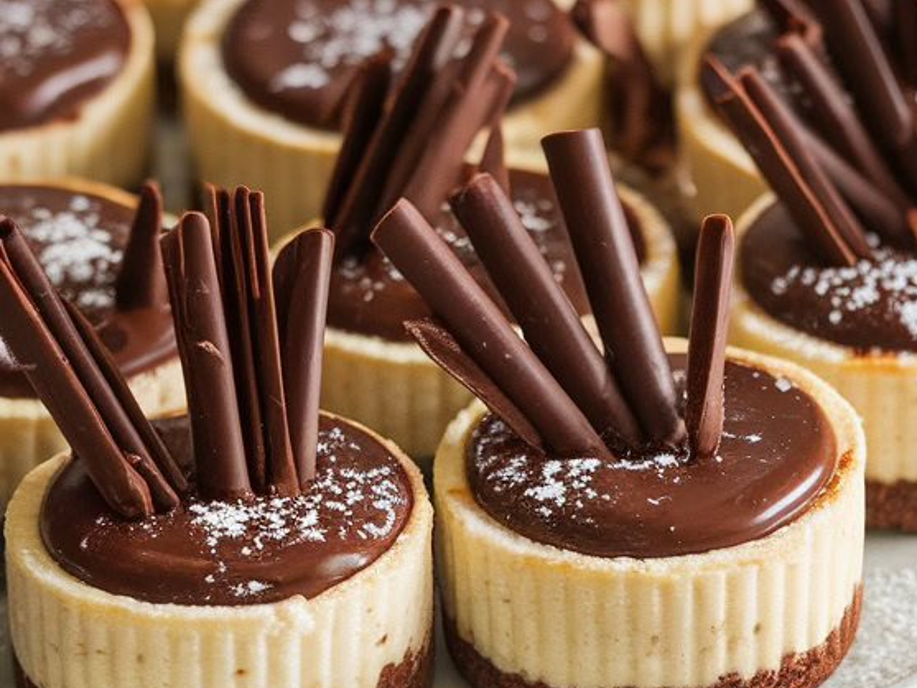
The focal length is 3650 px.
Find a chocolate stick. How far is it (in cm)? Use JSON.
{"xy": [614, 280], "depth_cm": 57.0}
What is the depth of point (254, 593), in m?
0.545
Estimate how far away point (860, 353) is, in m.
0.599
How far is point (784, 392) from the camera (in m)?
0.581
